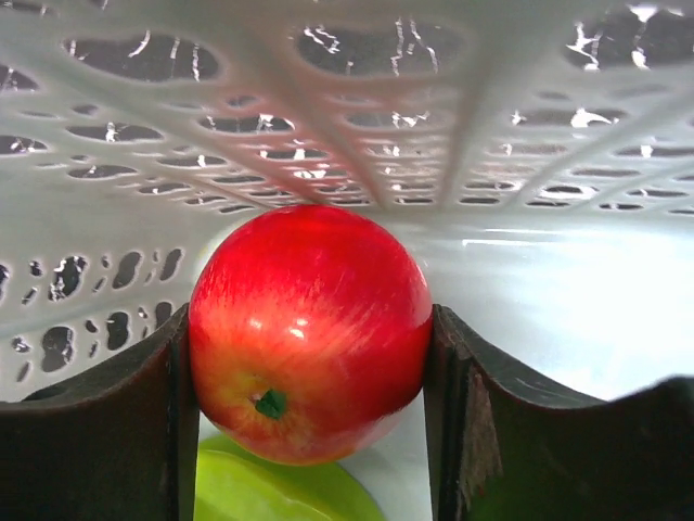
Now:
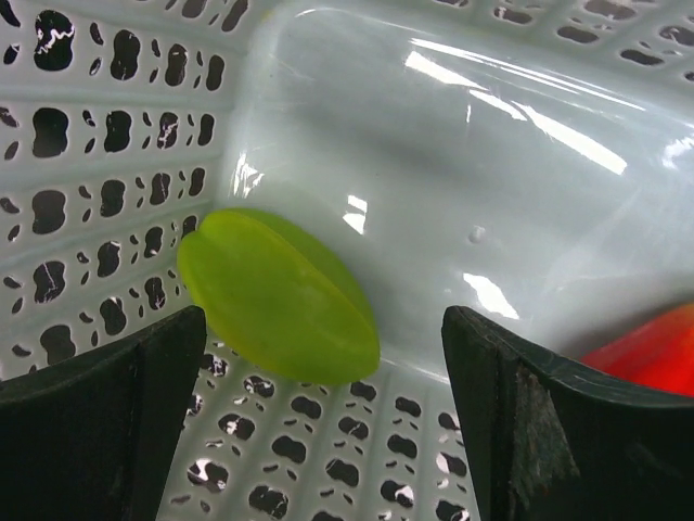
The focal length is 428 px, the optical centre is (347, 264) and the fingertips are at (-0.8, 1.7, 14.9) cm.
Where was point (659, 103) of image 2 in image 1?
[528, 225]
